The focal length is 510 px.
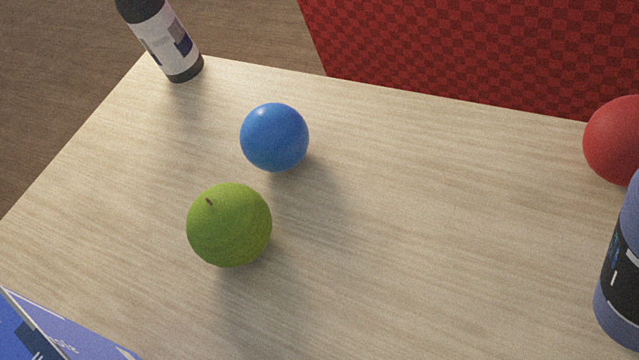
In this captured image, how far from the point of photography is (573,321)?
350mm

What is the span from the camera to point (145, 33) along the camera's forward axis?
57.5 cm

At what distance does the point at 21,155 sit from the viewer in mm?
2033

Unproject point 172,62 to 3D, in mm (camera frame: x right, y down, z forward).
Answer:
(-176, -140, 610)

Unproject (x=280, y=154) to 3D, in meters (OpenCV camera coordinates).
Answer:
(-0.035, -0.023, 0.460)

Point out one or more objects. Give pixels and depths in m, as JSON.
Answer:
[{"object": "ball", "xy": [274, 137], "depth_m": 0.454}]

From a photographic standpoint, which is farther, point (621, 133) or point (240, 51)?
point (240, 51)

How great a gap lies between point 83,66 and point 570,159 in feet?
7.50

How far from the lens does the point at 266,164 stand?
46.8cm

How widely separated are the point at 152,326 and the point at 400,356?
0.724 ft

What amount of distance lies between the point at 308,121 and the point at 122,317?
0.26m

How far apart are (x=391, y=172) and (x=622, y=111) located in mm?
186

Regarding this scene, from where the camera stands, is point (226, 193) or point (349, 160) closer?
point (226, 193)

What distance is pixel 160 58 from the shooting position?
1.984 ft

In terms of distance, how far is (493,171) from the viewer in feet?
1.43

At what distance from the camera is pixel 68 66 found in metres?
2.31

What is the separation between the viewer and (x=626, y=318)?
30.1 centimetres

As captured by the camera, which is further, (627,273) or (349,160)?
(349,160)
